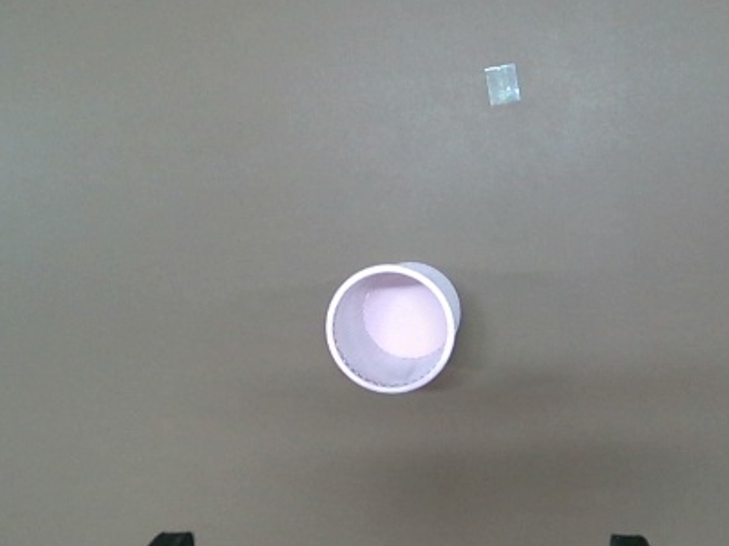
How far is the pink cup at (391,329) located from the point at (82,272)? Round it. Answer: 11 in.
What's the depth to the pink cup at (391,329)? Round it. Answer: 23 in.
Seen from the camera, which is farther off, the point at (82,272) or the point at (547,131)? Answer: The point at (82,272).
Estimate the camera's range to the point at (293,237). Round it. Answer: 23 in.
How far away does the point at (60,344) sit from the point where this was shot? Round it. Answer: 25 in.
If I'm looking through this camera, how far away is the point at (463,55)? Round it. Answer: 22 in.
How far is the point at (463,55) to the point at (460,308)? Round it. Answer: 8 in.
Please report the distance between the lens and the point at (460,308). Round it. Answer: 22 in.
